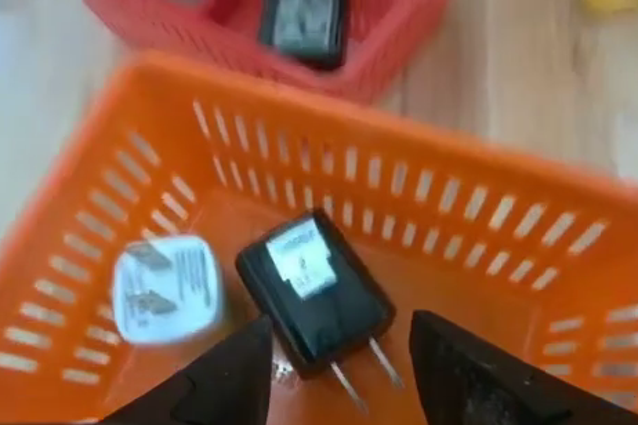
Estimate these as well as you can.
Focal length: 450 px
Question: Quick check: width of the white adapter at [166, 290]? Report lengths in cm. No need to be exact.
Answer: 3 cm

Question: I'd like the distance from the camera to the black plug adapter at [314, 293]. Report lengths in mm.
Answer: 126 mm

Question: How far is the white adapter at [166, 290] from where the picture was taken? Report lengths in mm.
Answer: 128 mm

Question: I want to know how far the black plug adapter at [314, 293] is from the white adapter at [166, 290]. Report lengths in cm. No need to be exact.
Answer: 4 cm

